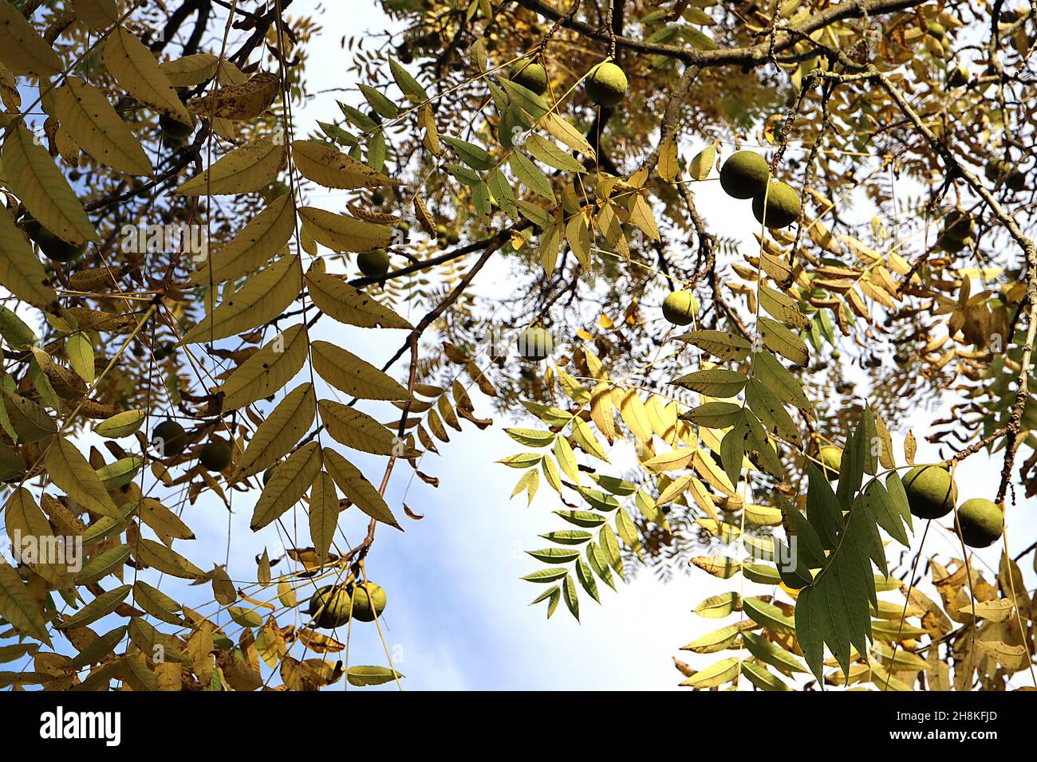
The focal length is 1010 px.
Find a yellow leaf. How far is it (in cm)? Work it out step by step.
Location: (251, 303)
Endpoints: (185, 343), (299, 265)
Size in pixels = √((299 − 185)² + (343 − 265)²) = 138 px
Actual size ≈ 9.2 cm
Depth = focal length × actual size ÷ size in pixels = 1010 × 9.2 ÷ 138 = 67.3 cm
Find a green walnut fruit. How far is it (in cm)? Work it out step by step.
Location: (52, 243)
Endpoints: (24, 226), (76, 256)
Size in pixels = √((76 − 24)² + (256 − 226)²) = 60 px
Actual size ≈ 5.8 cm
Depth = focal length × actual size ÷ size in pixels = 1010 × 5.8 ÷ 60 = 97.6 cm
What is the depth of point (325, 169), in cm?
68.9
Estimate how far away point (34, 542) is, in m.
0.727
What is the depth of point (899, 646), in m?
0.934
